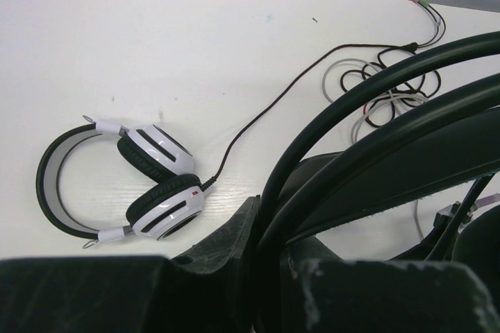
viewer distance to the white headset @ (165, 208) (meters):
0.35
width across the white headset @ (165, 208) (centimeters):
18
